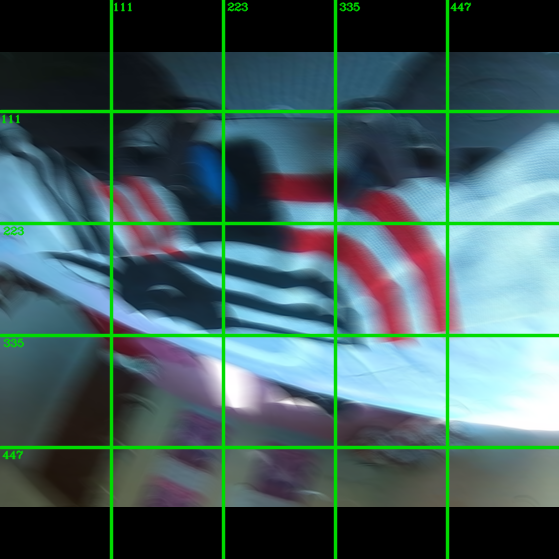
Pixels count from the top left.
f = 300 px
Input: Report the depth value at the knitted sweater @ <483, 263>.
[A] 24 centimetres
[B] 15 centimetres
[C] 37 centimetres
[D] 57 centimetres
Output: [B]
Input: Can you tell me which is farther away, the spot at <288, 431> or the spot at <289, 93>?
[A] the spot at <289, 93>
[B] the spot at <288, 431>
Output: [B]
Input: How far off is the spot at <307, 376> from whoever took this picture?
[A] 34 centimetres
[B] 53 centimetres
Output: [A]
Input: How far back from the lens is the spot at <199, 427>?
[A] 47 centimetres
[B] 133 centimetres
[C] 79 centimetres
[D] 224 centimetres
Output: [D]
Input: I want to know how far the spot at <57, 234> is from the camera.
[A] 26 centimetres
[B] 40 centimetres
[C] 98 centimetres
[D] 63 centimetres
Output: [A]
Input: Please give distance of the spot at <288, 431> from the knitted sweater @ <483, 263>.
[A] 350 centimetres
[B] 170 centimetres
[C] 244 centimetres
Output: [C]
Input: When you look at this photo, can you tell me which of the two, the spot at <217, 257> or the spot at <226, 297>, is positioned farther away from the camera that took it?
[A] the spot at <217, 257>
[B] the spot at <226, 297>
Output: [B]
